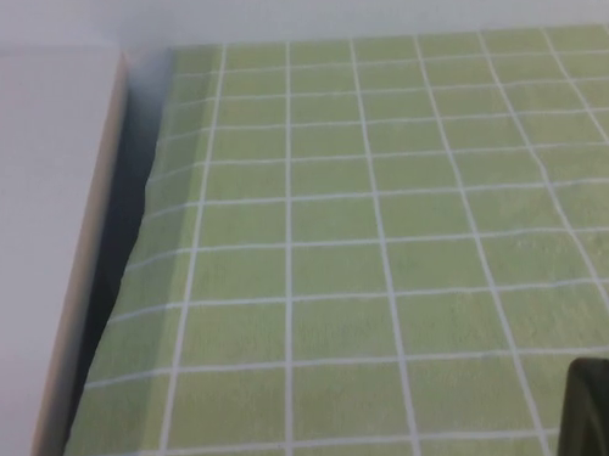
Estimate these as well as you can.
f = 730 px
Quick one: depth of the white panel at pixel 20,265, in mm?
398 mm

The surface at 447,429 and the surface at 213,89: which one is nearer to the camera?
the surface at 447,429

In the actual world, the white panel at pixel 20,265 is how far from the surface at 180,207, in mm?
92 mm

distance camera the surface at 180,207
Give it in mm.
434 mm

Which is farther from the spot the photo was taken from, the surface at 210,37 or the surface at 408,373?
the surface at 210,37

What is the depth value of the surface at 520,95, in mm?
517 mm

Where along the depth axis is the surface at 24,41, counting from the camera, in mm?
586 mm

